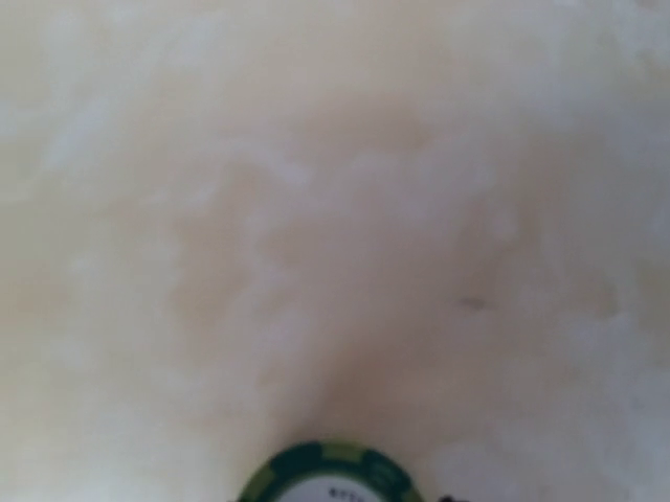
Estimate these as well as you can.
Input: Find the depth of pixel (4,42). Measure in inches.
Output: Somewhere near 4.3 in.
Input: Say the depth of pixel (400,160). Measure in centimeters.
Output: 10.7 cm, roughly.
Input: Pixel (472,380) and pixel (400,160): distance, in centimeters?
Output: Estimated: 4.8 cm.
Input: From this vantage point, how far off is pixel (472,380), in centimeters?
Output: Around 10.8 cm.
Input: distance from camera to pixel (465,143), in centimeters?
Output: 10.7 cm, roughly.
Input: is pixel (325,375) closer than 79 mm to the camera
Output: No.
